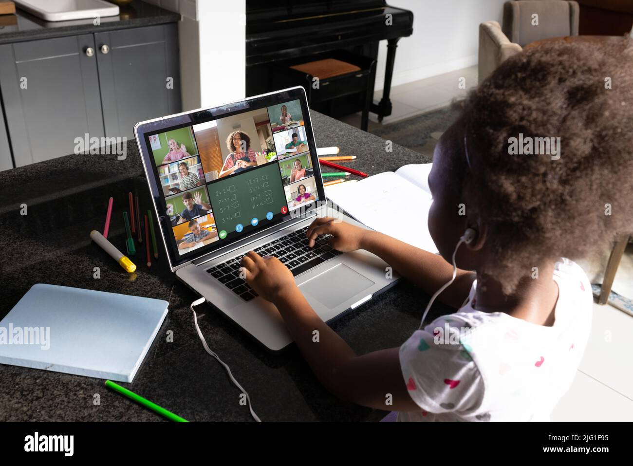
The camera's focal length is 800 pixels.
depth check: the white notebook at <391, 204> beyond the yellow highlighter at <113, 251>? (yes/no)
yes
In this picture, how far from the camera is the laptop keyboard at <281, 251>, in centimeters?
Around 130.9 centimeters.
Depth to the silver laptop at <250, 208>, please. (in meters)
Somewhere near 1.323 meters.
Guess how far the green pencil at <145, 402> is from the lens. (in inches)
That's 41.1 inches.
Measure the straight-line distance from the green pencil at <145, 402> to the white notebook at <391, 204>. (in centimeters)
I get 63.8 centimeters.
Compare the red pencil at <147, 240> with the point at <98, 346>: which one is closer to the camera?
The point at <98, 346> is closer.
